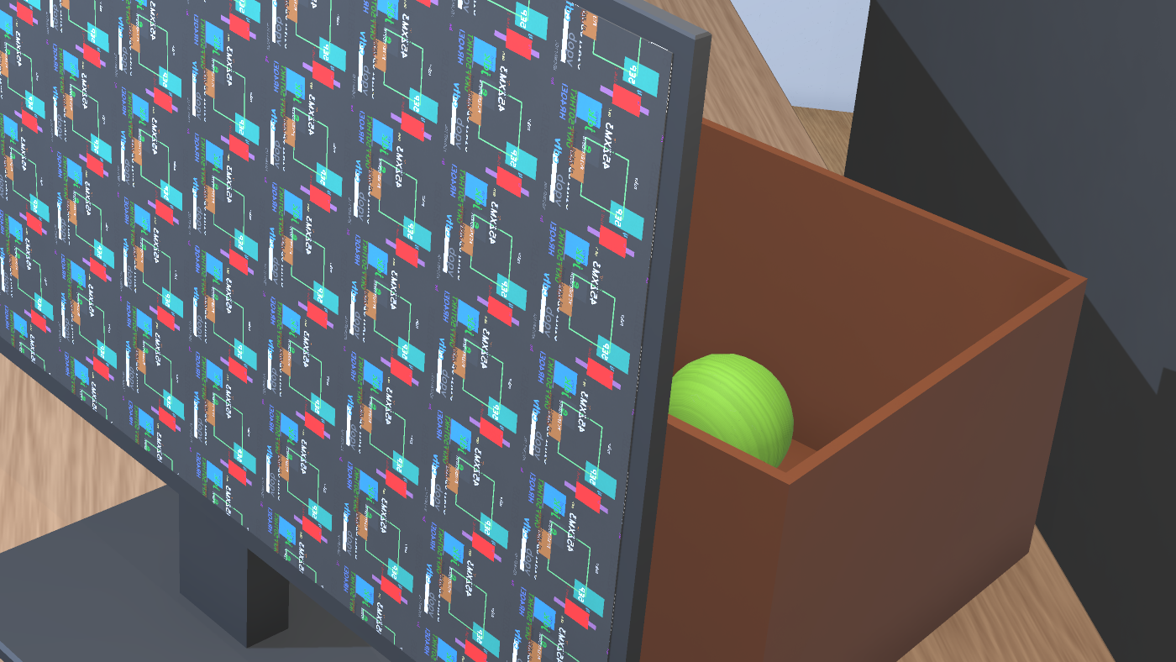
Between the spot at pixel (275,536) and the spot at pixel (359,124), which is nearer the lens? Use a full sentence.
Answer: Measured from the camera, the closer of the spot at pixel (359,124) and the spot at pixel (275,536) is the spot at pixel (359,124).
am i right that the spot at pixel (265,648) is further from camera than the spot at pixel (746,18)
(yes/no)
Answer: no
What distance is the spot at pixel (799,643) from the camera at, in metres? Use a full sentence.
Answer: The distance from the camera to the spot at pixel (799,643) is 1.087 m.
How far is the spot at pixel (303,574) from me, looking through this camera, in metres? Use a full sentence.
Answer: The camera sees the spot at pixel (303,574) at a depth of 1.063 m.
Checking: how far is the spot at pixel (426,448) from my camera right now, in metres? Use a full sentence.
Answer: By my estimate, the spot at pixel (426,448) is 0.960 m from the camera.
